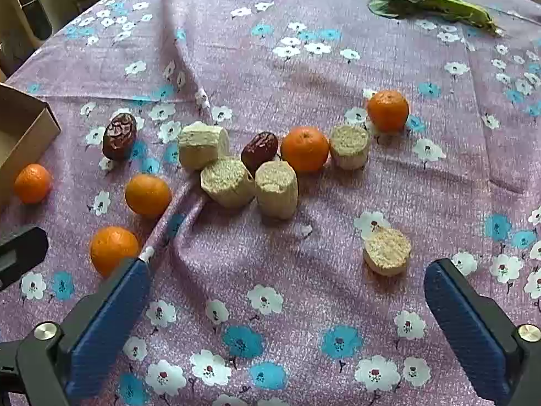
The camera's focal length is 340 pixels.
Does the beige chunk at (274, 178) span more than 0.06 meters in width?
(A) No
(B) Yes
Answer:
(A)
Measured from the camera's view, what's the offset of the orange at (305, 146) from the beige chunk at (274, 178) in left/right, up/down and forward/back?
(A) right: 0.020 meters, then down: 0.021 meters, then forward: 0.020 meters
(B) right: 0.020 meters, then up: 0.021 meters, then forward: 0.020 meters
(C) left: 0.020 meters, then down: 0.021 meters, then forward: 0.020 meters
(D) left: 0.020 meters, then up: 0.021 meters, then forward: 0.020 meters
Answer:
(B)
